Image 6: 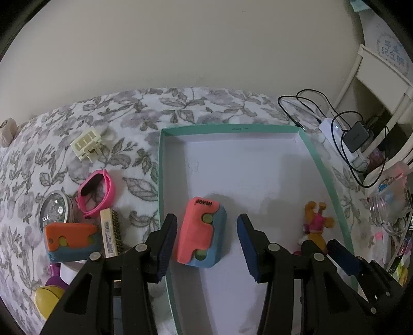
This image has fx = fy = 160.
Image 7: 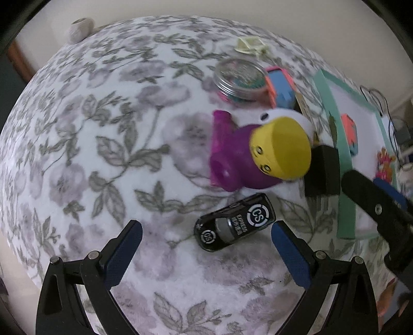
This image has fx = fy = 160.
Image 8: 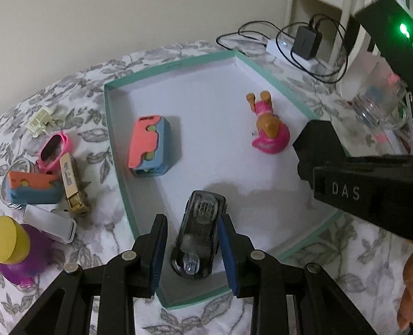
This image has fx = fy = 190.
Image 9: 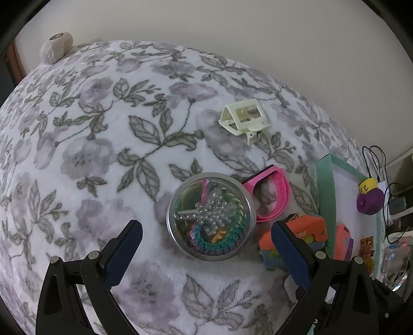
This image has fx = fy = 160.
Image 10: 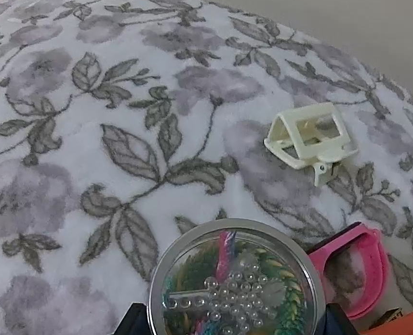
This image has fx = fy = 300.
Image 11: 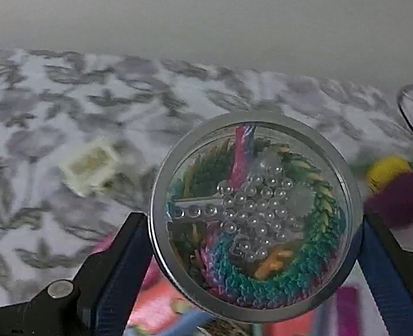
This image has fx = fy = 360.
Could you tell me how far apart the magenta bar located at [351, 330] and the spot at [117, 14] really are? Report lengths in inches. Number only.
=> 17.1
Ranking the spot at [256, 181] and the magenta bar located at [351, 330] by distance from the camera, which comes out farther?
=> magenta bar located at [351, 330]
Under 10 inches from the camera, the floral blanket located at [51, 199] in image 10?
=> Yep
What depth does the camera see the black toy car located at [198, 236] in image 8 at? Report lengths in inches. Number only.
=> 5.0
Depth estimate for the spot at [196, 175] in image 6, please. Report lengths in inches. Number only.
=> 7.6
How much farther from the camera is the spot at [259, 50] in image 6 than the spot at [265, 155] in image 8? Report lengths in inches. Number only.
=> 3.2
